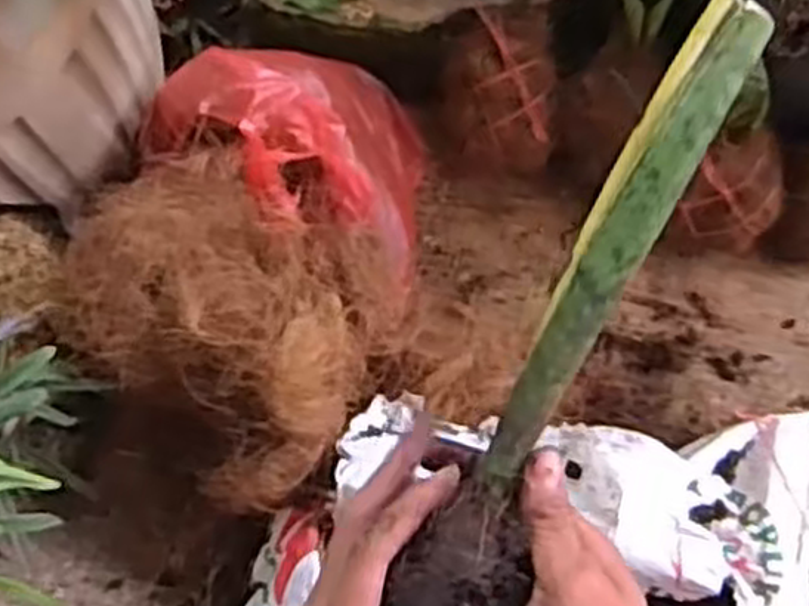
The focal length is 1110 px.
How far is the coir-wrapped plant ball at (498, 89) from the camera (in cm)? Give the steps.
Endpoints: (498, 8), (498, 171)
True span ≈ 11.4 cm
Span in pixels = 171 - 8 = 163 px
Distance from the camera = focal length * true span / span in pixels = 1110 * 11.4 / 163 = 77.6 cm
